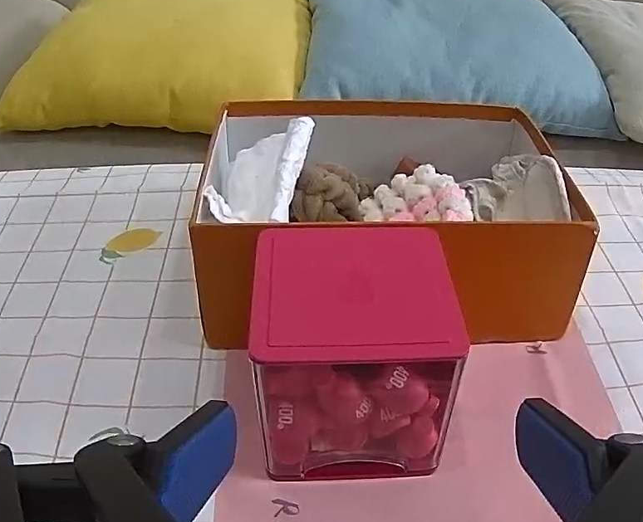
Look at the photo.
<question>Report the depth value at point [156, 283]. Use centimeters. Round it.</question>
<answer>54 centimeters</answer>
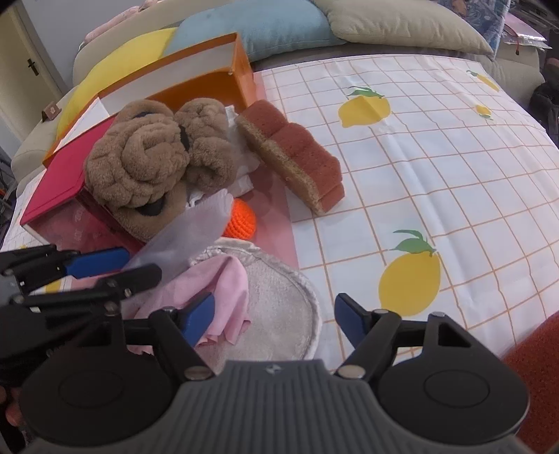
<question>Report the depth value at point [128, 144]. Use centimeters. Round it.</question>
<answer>16 centimeters</answer>
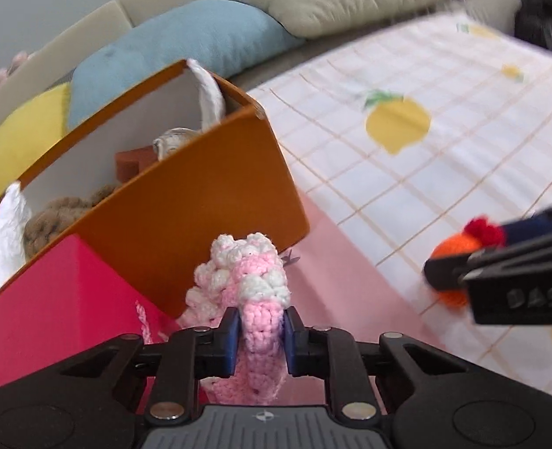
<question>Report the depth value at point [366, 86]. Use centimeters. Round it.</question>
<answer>38 centimeters</answer>
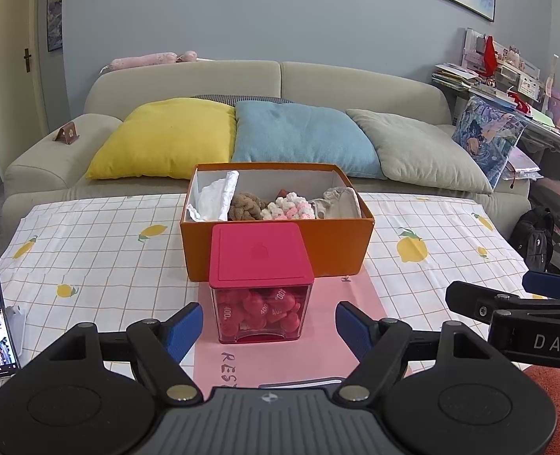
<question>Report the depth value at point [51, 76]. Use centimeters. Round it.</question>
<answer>190 centimeters</answer>
